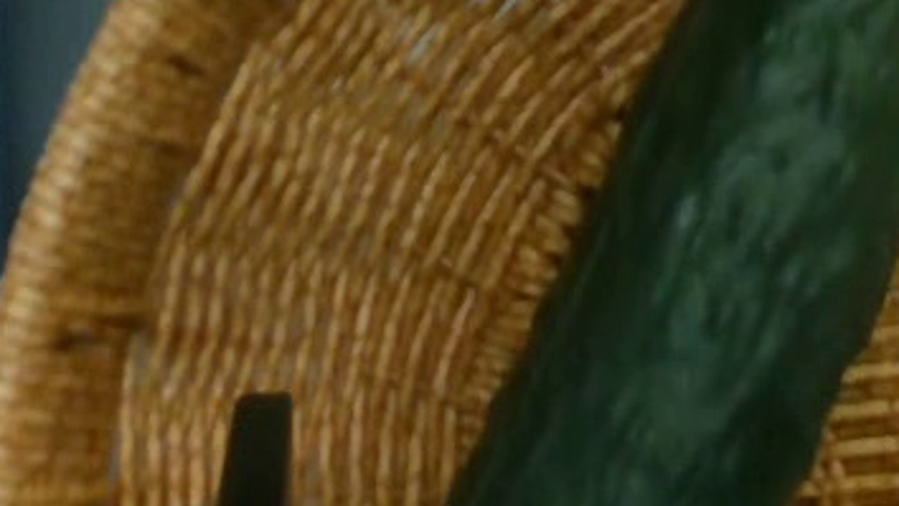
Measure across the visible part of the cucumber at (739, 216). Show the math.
Actual size ~ 3.8 cm
Endpoints: (615, 158), (889, 286)
Apparent size = sqrt((889 - 615)**2 + (286 - 158)**2) = 302 px
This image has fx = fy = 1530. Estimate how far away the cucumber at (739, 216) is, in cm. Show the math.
Depth = focal length * actual size / apparent size = 1530 * 3.8 / 302 = 19.3 cm
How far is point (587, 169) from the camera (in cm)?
23.5
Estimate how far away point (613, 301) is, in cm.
18.9
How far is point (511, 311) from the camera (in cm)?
23.8
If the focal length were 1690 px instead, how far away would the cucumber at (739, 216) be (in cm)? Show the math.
Depth = focal length * actual size / apparent size = 1690 * 3.8 / 302 = 21.3 cm
